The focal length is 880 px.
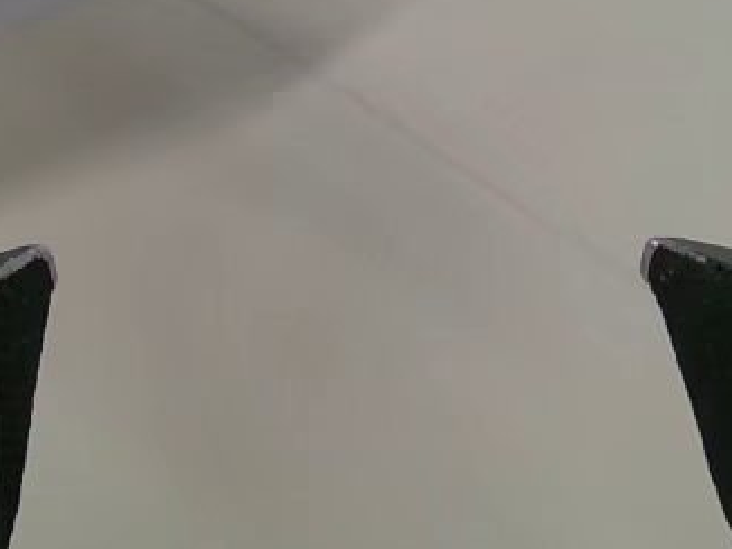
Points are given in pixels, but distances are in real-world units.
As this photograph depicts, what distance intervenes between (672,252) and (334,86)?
21.3 cm

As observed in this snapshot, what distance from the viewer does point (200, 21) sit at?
303mm

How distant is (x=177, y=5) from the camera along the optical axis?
305mm

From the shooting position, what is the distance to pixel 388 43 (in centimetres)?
31.8

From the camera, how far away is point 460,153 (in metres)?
0.293

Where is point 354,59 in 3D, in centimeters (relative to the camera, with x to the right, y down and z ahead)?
(-0.4, -7.7, 30.9)

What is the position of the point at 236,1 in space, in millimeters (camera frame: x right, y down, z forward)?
(-48, -100, 313)

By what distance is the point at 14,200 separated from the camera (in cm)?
23.9

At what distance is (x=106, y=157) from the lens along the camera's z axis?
0.842 feet

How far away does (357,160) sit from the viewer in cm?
28.0

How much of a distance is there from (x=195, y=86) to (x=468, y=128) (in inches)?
3.67

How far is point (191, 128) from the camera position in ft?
0.893

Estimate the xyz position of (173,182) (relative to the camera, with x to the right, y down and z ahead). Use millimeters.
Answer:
(-58, -27, 258)

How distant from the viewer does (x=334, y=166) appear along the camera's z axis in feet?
0.908
